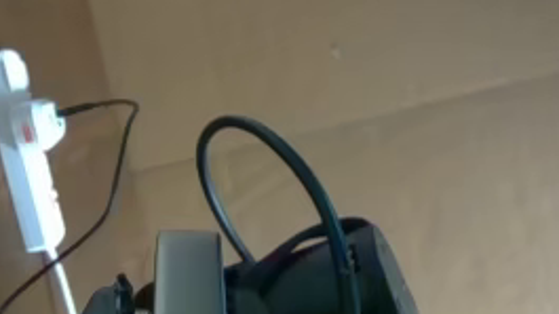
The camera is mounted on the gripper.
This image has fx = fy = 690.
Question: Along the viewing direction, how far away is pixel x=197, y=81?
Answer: around 43.0 inches

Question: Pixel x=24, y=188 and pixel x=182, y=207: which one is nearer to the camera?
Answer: pixel x=24, y=188

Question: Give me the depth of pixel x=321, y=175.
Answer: around 43.2 inches

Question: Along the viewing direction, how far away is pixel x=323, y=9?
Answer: around 41.9 inches

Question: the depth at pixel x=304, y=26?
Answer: around 42.2 inches

